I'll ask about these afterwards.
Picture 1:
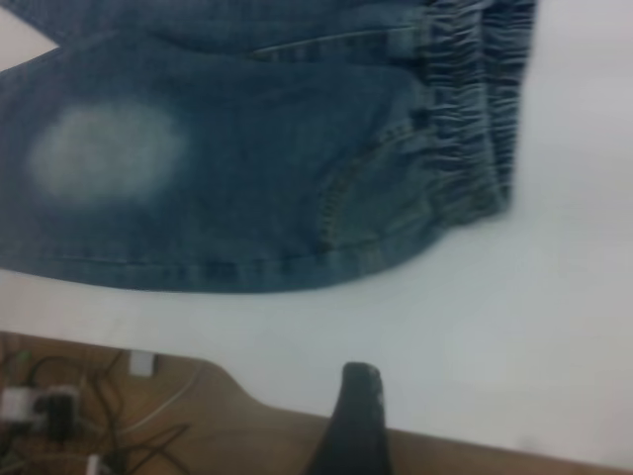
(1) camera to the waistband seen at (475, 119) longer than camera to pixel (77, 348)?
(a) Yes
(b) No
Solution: (b) No
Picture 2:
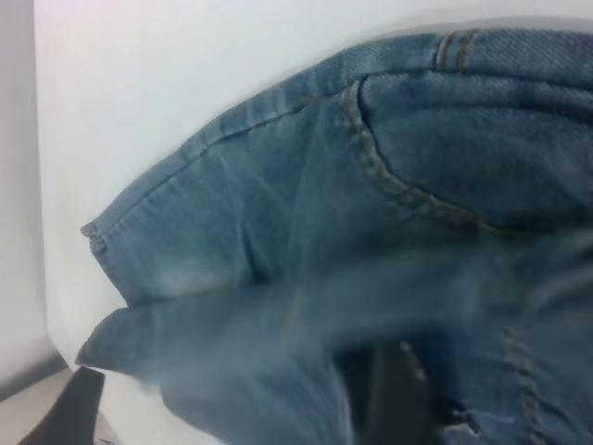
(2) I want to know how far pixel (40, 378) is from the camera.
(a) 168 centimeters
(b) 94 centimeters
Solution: (b) 94 centimeters
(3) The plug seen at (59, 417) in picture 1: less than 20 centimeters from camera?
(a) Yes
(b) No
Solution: (b) No
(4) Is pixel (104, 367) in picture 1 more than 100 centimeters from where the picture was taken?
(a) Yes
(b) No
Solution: (b) No
